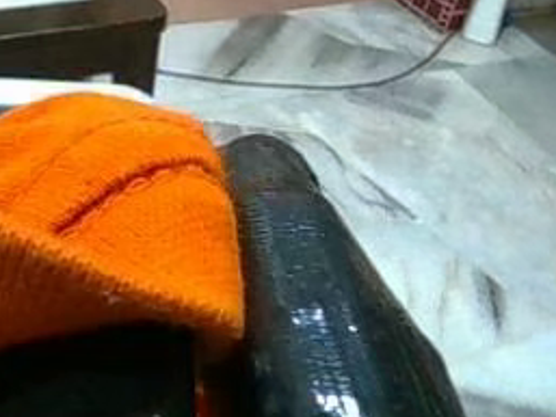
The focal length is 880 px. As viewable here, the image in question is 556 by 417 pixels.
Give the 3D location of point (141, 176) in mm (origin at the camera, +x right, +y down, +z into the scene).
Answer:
(-10, -2, 67)

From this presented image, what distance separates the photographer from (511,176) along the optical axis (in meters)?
1.630

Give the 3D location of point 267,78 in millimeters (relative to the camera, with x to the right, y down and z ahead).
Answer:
(-24, -248, 1717)

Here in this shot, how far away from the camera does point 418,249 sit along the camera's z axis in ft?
4.667

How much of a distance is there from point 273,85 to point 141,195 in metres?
1.659

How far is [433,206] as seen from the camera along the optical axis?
1513 mm

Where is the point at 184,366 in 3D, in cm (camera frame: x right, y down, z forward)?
(-0.7, 1.1, 6.3)

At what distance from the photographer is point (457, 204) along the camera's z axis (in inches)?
60.27

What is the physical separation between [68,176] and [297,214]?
0.064 feet

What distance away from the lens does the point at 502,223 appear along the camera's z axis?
4.971 feet

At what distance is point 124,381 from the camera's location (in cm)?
6.0

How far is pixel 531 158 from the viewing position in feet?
5.509

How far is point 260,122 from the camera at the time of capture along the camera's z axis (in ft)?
5.262

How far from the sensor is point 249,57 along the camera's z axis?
1.769 metres

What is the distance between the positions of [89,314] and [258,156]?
2.8 centimetres
